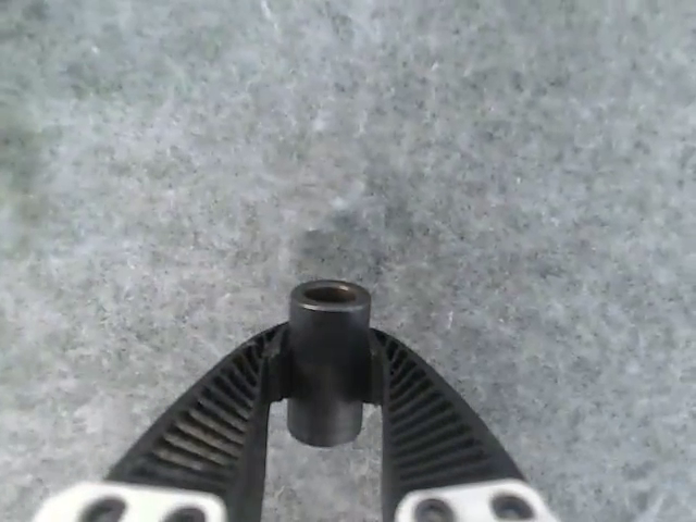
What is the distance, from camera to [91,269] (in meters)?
0.138

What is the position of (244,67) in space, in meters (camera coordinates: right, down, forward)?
(-0.032, -0.055, 0.138)

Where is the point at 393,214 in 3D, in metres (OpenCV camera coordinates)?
(0.010, -0.014, 0.142)

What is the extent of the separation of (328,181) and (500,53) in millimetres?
62

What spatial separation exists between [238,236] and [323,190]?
0.028 meters

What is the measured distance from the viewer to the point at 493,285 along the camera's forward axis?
146 mm

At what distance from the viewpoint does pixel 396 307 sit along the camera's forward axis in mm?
143

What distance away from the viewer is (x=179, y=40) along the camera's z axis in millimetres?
137

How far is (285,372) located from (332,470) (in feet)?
0.148

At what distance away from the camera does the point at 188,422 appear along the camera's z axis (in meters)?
0.090

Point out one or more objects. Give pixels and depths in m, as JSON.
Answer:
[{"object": "black sleeve", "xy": [325, 370], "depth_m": 0.112}]

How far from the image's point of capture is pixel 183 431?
8.7 centimetres

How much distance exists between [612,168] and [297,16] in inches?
4.01

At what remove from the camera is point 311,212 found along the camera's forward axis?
0.462ft

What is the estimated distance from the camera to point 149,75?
0.137 metres
